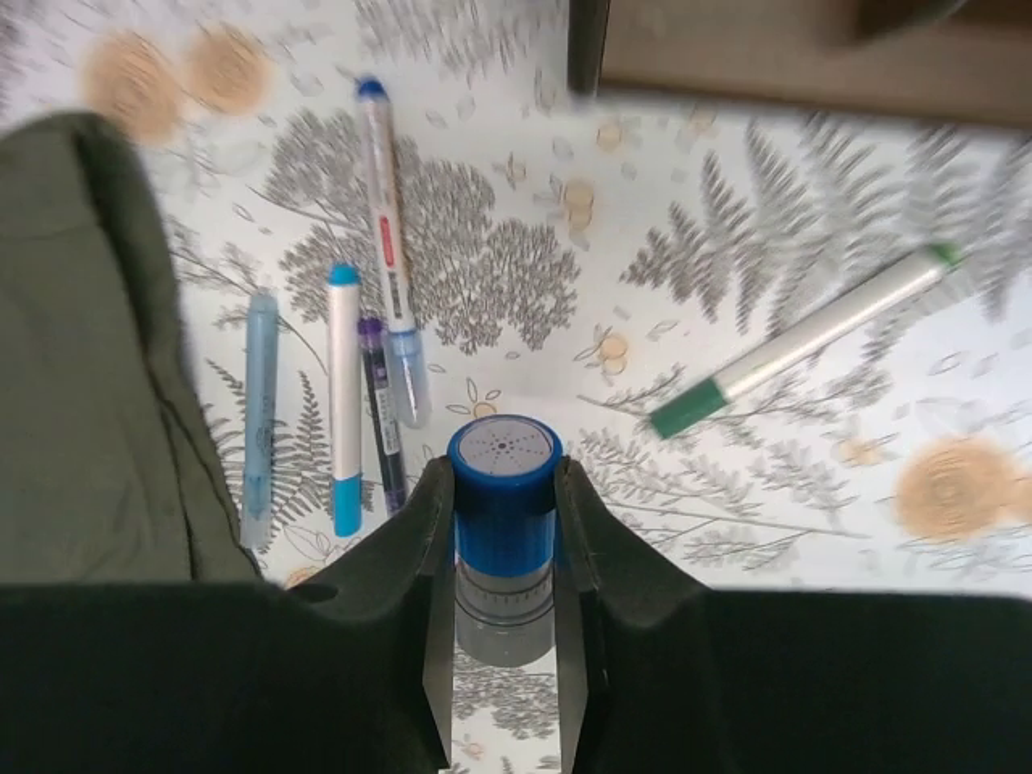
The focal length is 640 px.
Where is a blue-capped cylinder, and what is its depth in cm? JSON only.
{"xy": [503, 455], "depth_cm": 14.1}
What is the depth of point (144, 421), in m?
0.267
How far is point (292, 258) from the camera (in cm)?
25.9
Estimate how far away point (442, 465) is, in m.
0.137
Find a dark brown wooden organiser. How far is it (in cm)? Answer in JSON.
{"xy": [900, 57], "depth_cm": 17.3}
